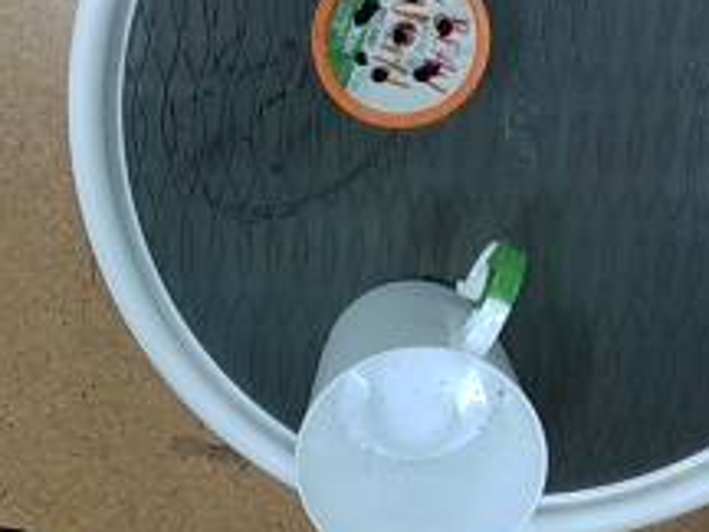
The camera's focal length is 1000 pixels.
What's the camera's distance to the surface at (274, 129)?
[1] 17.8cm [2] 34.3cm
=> 2
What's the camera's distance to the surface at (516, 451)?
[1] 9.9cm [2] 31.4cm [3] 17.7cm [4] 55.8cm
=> 2
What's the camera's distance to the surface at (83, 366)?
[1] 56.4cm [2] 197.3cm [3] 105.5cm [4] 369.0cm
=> 1
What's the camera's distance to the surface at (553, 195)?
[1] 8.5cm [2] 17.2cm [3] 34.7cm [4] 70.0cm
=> 3
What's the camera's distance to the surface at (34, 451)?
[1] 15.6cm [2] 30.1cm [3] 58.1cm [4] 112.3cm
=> 3
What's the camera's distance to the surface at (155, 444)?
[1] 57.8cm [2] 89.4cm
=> 1
